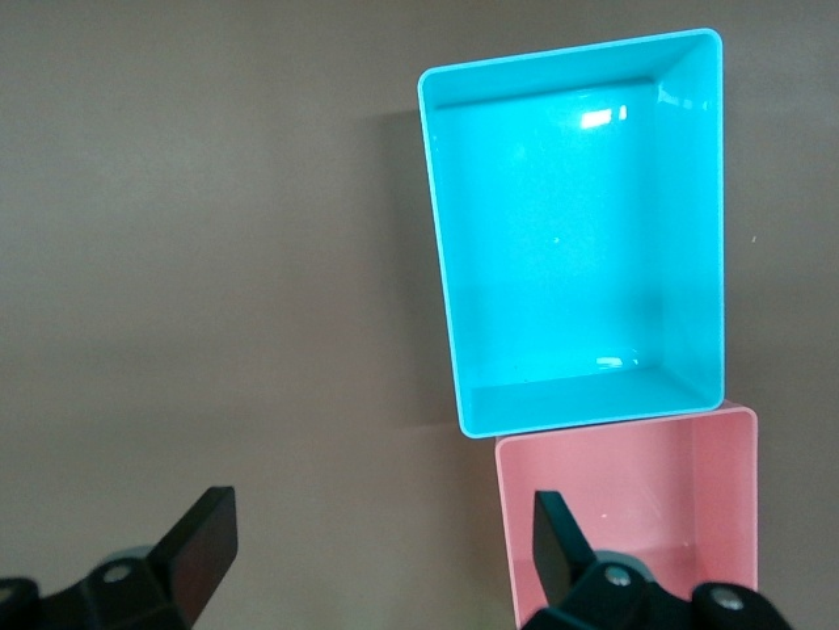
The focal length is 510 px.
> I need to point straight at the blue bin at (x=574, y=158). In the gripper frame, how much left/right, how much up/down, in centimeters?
It's 16.8 cm right and 17.9 cm up in the gripper's frame.
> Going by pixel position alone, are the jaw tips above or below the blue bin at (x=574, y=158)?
In the photo, the jaw tips are below the blue bin at (x=574, y=158).
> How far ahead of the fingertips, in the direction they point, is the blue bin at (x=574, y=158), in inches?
14.6 in or so.
